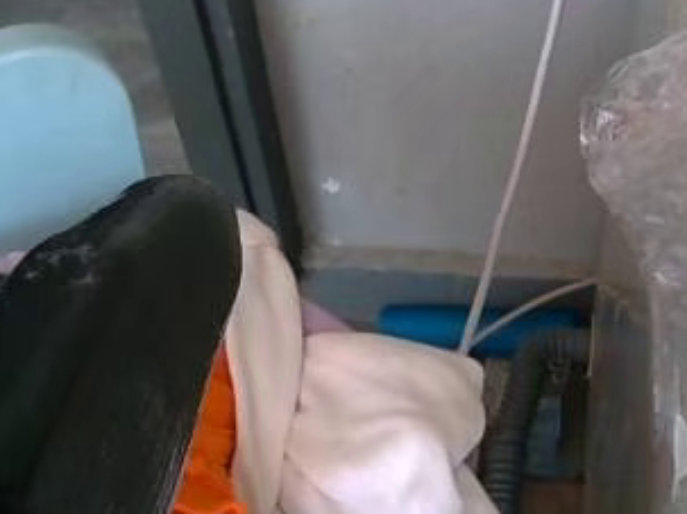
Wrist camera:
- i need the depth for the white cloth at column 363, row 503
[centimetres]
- 29.1 cm.
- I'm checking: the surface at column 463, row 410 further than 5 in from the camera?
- Yes.
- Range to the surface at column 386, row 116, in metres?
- 0.902 m.
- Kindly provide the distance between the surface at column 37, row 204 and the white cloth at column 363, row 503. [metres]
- 0.214 m.
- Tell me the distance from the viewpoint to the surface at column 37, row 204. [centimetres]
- 42.1 cm.
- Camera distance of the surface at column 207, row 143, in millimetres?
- 902 mm.
